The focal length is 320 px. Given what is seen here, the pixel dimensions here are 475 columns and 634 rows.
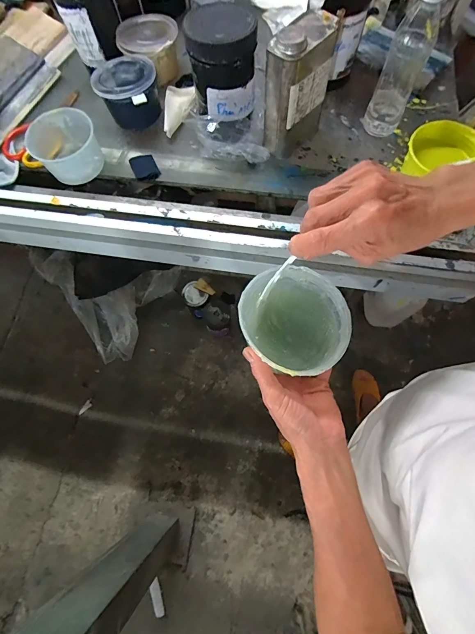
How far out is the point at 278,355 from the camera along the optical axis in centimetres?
35.0

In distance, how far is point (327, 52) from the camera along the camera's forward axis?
1.507 ft

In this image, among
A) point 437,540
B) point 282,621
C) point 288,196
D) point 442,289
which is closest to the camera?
point 437,540

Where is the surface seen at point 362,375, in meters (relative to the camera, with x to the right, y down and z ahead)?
(0.454, 0.213, 1.168)

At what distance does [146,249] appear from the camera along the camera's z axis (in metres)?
0.542

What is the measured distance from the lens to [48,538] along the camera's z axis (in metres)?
1.032

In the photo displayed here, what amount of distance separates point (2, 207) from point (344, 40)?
0.634m

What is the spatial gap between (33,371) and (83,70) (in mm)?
975

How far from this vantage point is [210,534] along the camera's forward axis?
1.051 meters

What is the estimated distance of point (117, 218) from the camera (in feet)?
1.705

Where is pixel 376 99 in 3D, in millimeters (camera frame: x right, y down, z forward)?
(241, -376, 558)

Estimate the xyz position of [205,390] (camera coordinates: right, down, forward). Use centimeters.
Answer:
(-12.1, 27.6, 121.5)

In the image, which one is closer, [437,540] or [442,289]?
[437,540]

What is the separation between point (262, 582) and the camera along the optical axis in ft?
3.289

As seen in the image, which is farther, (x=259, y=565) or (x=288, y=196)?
(x=259, y=565)

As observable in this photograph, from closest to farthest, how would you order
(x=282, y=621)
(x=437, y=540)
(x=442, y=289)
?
(x=437, y=540) → (x=442, y=289) → (x=282, y=621)

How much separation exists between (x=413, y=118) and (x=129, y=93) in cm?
50.6

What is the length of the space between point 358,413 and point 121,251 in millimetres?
897

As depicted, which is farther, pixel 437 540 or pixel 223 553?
pixel 223 553

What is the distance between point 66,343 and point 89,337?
8.3cm

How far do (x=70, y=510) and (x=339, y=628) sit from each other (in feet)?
3.554

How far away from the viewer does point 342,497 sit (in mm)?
307

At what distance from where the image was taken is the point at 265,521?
1.062 m
